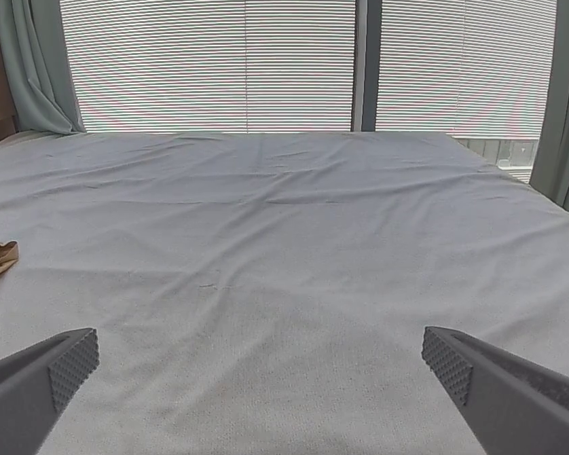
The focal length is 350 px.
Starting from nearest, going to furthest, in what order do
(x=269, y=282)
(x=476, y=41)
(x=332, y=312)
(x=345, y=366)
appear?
1. (x=345, y=366)
2. (x=332, y=312)
3. (x=269, y=282)
4. (x=476, y=41)

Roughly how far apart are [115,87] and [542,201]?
1.64 metres

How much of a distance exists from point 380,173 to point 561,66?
1118 mm

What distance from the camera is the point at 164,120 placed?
1.47m

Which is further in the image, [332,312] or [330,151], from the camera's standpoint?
[330,151]

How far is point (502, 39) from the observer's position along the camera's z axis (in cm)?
129.3

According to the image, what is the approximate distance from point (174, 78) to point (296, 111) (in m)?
0.56

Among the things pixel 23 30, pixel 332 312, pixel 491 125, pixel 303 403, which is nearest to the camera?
pixel 303 403

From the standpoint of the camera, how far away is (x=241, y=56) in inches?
54.28

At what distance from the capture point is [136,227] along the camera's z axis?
0.70 m

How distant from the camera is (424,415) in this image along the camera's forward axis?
36.0cm

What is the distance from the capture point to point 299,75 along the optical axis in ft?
4.76

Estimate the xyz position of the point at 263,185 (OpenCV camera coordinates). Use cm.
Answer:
(-5.4, -10.8, 91.7)

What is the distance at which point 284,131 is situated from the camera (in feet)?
5.12

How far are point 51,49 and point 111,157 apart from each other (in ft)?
2.06

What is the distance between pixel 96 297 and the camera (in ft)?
1.69

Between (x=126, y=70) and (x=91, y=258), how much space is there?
109.6 centimetres

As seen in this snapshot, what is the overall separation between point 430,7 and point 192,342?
1501mm

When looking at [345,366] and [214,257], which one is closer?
[345,366]

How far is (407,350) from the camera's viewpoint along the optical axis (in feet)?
1.45

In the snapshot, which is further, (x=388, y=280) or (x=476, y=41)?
(x=476, y=41)

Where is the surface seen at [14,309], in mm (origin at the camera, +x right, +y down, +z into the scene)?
(-414, 146, 464)

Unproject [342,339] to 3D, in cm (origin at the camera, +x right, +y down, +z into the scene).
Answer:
(7.6, 14.8, 46.4)
